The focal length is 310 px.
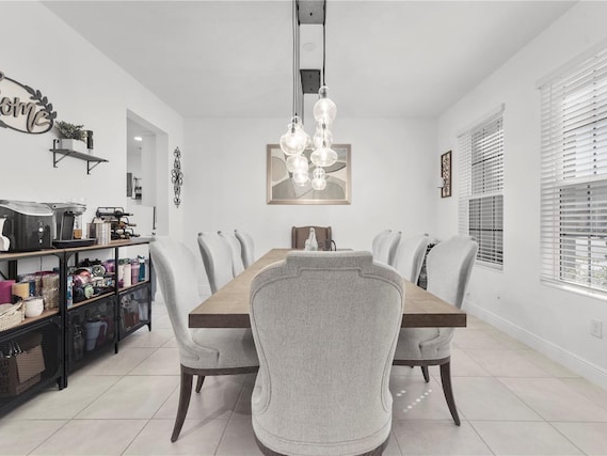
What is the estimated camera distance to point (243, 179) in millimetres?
4765

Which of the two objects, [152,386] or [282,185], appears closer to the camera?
[152,386]

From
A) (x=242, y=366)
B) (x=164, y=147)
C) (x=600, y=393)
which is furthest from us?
(x=164, y=147)

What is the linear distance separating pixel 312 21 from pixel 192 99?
228cm

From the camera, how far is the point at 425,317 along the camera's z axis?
1.10m

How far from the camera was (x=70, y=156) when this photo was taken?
2541 mm

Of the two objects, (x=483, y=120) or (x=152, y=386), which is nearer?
(x=152, y=386)

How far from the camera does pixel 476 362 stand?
7.72ft

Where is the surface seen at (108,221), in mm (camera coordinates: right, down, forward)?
(-1654, -54, 2655)

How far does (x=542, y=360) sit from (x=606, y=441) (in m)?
0.98

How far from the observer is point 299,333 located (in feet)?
2.82

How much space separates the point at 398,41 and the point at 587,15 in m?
1.30

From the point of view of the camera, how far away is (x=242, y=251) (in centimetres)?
324

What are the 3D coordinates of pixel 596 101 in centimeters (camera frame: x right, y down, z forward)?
(204, -88, 207)

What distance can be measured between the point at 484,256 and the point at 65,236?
13.1 feet

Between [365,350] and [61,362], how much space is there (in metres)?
2.16

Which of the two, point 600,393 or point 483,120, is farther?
point 483,120

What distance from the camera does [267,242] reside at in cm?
476

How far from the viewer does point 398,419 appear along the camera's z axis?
1.68m

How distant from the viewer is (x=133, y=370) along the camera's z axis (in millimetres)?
2313

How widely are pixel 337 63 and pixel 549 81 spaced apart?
5.98ft

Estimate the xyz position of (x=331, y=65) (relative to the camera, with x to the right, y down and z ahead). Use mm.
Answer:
(281, -1623, 3063)

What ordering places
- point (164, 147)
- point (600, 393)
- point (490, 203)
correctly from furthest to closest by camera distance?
point (164, 147)
point (490, 203)
point (600, 393)
